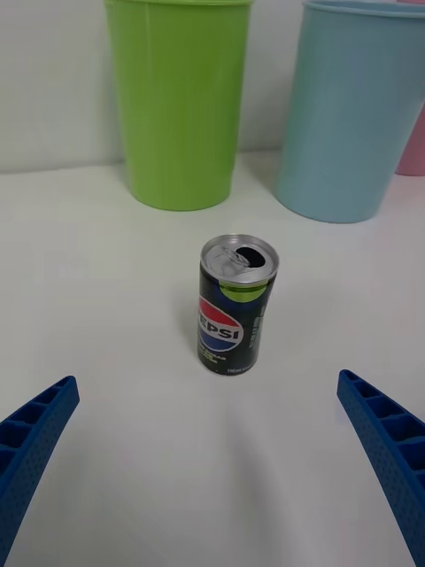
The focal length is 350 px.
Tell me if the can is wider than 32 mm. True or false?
True
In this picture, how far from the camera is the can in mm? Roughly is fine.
230 mm
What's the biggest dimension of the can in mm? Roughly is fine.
109 mm
